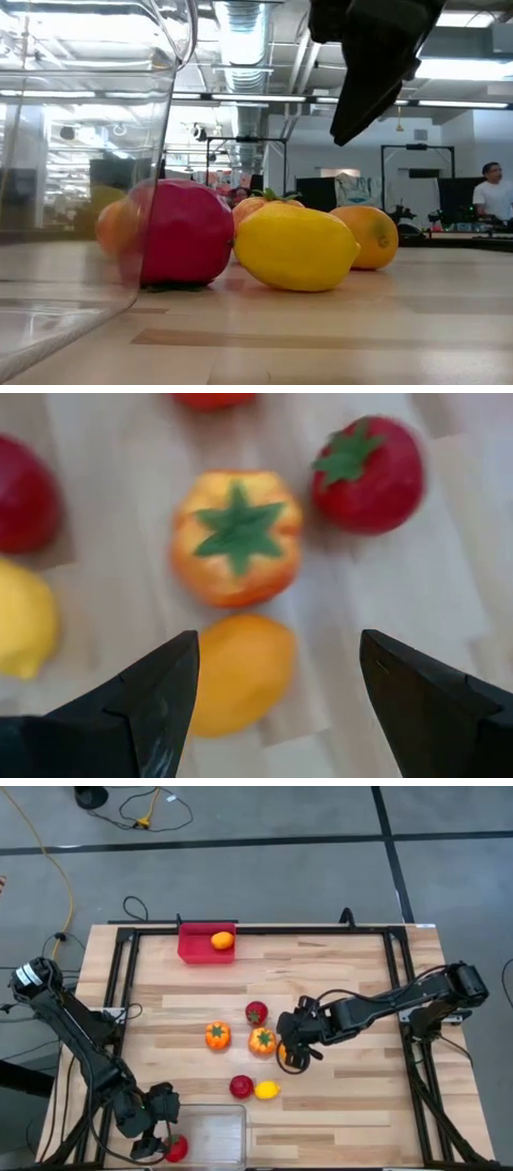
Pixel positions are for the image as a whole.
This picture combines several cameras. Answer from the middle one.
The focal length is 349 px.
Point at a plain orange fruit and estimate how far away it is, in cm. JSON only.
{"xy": [242, 673], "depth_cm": 18.0}
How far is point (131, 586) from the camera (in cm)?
23.1
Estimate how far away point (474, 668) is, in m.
0.239
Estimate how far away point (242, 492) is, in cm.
17.9
